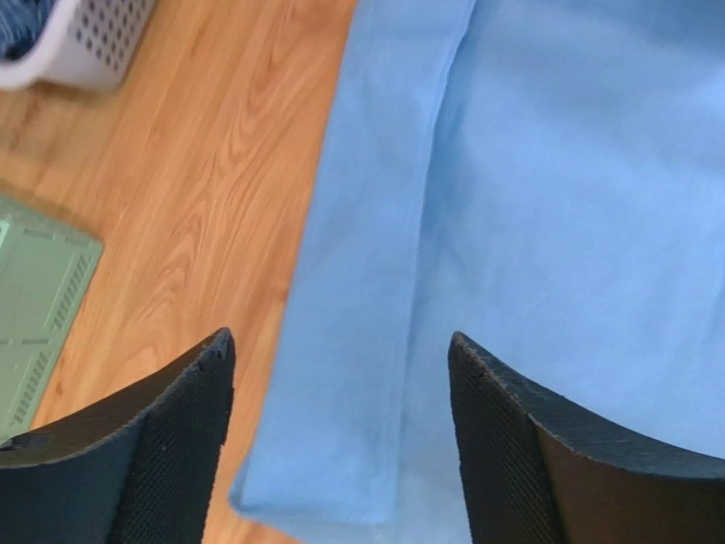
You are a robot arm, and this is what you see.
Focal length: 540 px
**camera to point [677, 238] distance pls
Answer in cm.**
32.6 cm, roughly.

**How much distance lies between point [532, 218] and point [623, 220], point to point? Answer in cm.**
5.3 cm

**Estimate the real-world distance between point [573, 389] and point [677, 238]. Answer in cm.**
I get 10.9 cm.

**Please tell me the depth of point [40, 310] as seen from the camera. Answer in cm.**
Looks like 37.9 cm.

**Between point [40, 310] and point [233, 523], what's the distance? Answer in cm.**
Just about 20.7 cm.

